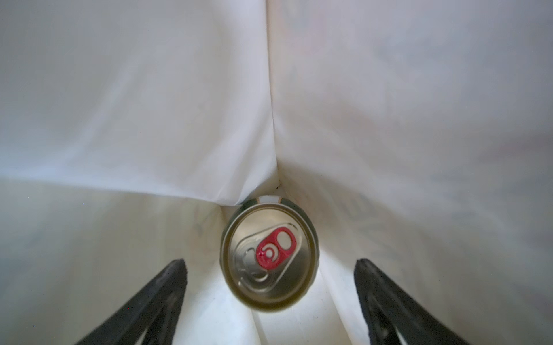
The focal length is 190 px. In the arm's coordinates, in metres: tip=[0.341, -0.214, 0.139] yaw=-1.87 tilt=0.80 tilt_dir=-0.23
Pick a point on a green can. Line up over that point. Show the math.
Green can: pixel (268, 256)
Spot straight below the gripper: (272, 267)
Gap right in the image ≈ -0.002 m
Gap up in the image ≈ 0.004 m
Image right, in the arm's axes = (cos(yaw), sin(yaw)) = (cos(-1.87), sin(-1.87)) = (-0.295, -0.956)
Image up, in the arm's axes = (-sin(yaw), cos(yaw)) = (0.956, -0.295)
Move = gap right · image right + gap up · image up = -0.002 · (-0.295, -0.956) + 0.004 · (0.956, -0.295) = (0.004, 0.001) m
Goal = tip + move = (0.341, -0.214) + (0.004, 0.001) = (0.345, -0.213) m
Distance to move = √(0.004² + 0.001²) = 0.004 m
Lined up already (within 0.02 m)? 0.004 < 0.02, so yes
